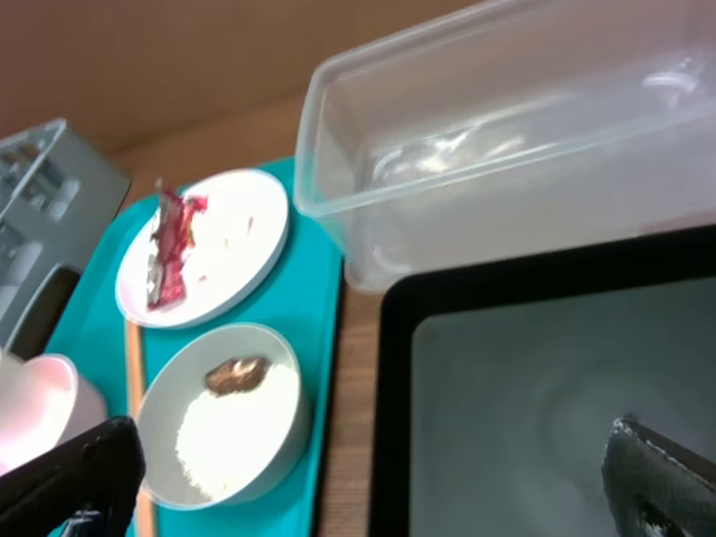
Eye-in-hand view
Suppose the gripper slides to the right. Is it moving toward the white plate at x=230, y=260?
No.
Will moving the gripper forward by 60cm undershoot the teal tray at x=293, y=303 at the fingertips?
No.
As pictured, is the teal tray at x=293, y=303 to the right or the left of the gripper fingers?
Left.
